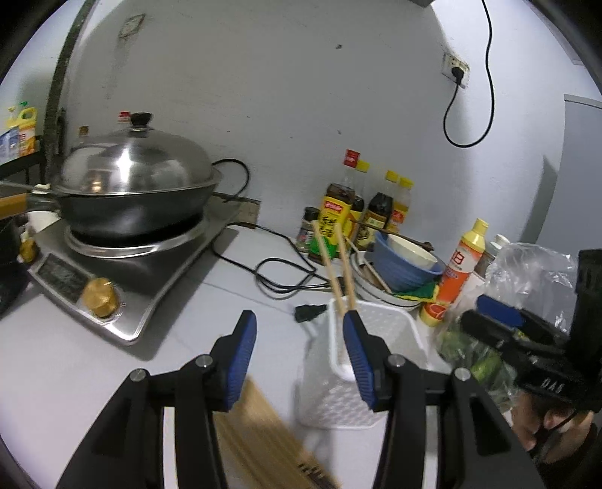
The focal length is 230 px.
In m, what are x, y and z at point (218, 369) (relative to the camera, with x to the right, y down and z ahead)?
(-0.029, 0.042, 0.075)

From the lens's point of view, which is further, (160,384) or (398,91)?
(398,91)

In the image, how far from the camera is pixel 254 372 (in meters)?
0.256

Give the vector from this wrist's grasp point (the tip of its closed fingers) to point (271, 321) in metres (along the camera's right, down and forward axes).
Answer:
(-0.040, 0.063, 0.212)

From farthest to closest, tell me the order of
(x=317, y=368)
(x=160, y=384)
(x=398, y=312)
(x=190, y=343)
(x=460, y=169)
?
(x=460, y=169)
(x=190, y=343)
(x=398, y=312)
(x=317, y=368)
(x=160, y=384)

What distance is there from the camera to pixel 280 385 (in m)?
0.248

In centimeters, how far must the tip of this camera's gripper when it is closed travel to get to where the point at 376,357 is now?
5.8

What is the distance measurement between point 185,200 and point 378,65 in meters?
0.557

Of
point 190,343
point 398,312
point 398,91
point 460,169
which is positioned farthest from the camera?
point 460,169

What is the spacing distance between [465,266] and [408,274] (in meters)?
0.116

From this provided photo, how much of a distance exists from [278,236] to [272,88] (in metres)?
0.391

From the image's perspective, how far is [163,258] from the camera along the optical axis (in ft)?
0.894

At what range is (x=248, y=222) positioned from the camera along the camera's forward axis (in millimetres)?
616

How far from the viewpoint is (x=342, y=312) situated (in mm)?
221

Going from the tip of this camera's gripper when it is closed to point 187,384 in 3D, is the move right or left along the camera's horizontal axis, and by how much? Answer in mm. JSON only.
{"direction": "left", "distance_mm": 37}

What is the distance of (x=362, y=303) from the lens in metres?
0.238

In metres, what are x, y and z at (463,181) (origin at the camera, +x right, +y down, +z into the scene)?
(0.491, -0.225, 0.529)

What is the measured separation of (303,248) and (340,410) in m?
0.411

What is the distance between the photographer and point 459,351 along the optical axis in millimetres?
303

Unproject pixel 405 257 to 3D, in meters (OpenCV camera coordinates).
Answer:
(0.201, 0.002, 0.401)

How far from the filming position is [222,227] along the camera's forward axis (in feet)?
1.315

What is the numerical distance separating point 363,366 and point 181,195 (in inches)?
11.02

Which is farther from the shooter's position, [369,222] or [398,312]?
[369,222]

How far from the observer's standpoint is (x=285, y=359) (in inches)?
11.23

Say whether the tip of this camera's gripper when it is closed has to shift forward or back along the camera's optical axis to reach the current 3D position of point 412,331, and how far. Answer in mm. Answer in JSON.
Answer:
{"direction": "forward", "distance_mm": 86}

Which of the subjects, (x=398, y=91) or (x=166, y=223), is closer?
(x=166, y=223)

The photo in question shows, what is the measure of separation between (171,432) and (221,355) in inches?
7.23
